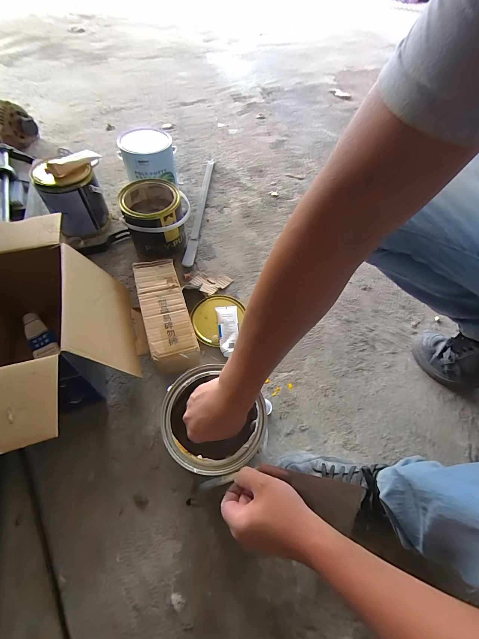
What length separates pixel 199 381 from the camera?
44.0 centimetres

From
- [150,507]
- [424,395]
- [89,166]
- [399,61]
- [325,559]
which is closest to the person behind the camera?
[399,61]

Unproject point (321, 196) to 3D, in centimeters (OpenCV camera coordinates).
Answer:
(7.1, -10.7, 23.8)

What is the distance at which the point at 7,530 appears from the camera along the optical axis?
446mm

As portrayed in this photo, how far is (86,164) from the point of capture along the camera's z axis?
0.747 m

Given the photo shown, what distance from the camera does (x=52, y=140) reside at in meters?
1.120

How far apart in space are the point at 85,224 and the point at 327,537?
0.919 metres

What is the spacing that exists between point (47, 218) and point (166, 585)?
0.705 m

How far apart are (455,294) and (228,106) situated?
4.926ft

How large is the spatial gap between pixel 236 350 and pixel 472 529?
0.888ft

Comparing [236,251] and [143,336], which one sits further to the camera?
[236,251]

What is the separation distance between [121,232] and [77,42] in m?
2.073

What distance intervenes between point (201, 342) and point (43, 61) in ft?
7.349

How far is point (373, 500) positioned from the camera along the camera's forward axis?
1.316 feet

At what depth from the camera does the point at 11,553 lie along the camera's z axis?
0.435 meters

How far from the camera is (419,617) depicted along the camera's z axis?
216 millimetres

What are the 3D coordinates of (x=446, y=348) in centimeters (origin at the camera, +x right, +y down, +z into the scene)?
(46.3, 6.6, 60.9)

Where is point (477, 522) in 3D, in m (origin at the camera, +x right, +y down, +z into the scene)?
(0.197, 0.168, 0.225)

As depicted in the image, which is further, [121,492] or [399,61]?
[121,492]

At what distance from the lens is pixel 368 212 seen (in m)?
0.226

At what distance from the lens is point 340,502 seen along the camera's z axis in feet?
1.135

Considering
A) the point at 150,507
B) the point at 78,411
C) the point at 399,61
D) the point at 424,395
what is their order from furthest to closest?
the point at 424,395
the point at 78,411
the point at 150,507
the point at 399,61

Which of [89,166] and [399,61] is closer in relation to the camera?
[399,61]
